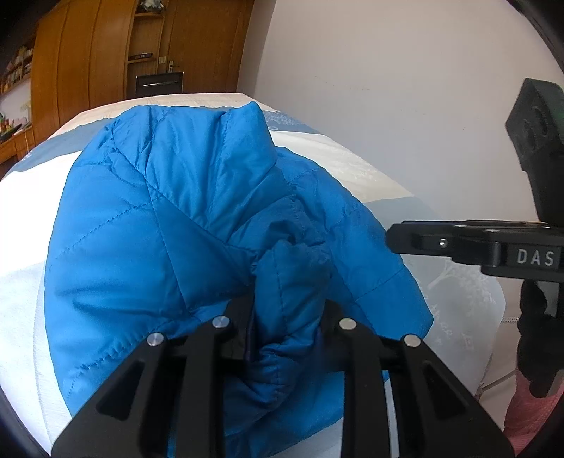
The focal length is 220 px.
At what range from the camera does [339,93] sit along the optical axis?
3.280ft

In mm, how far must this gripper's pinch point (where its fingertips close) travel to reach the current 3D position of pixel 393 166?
966

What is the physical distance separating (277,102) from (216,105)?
1024 millimetres

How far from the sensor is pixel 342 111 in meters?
1.027

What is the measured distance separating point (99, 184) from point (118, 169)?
0.015 meters

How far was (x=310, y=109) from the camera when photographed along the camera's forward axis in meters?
1.234

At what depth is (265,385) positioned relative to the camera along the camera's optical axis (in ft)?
0.230

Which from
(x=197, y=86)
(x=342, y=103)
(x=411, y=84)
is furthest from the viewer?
(x=197, y=86)

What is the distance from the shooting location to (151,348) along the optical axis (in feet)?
0.179

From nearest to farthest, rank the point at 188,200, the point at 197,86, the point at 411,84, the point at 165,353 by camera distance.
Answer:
the point at 165,353, the point at 188,200, the point at 411,84, the point at 197,86

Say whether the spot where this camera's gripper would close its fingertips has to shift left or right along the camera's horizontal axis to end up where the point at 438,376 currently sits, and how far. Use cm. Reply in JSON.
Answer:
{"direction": "right", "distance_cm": 5.0}

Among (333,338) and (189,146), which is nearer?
(333,338)

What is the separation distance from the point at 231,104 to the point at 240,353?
0.871m

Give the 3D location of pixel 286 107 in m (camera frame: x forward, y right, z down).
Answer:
(1.437, 0.030, -0.919)

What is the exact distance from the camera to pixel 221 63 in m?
1.752

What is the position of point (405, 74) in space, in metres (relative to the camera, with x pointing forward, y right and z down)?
(0.643, 0.546, -0.687)

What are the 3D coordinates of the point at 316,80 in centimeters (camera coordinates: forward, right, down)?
(110.4, 21.7, -93.4)

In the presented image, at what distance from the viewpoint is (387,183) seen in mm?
418

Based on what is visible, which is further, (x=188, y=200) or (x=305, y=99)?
(x=305, y=99)

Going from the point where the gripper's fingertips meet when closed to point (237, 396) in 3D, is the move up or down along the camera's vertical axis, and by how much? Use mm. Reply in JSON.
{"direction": "down", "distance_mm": 32}

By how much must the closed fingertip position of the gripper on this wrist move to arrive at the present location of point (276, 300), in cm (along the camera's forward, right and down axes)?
(-5.0, -0.2, -0.7)

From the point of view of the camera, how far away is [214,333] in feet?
0.218

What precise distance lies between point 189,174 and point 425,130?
94.6 centimetres

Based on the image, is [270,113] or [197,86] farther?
[197,86]

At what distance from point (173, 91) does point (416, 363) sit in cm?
188.7

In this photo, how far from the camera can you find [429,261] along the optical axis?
269mm

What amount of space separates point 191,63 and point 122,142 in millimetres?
2377
